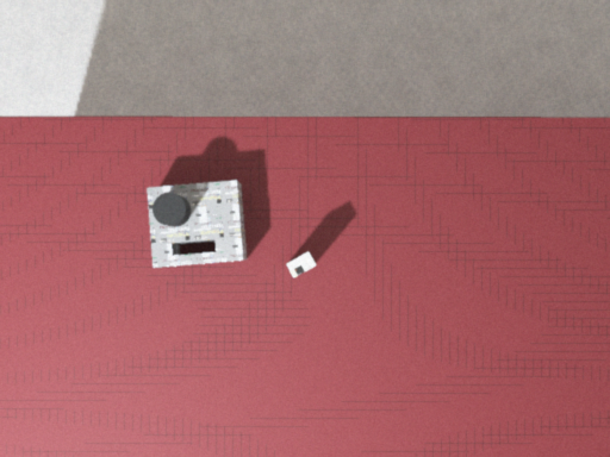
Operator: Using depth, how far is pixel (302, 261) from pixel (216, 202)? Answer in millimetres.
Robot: 173
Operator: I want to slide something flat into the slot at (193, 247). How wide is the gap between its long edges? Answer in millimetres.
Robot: 20
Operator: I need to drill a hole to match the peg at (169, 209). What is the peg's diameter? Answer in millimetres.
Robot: 52
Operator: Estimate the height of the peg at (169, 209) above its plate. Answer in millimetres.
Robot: 50
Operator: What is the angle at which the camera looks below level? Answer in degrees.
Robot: 88
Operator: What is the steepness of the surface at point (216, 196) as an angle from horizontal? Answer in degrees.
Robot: 0
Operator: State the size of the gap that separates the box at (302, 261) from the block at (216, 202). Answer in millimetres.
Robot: 71
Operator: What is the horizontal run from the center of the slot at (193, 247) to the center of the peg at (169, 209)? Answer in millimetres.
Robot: 67
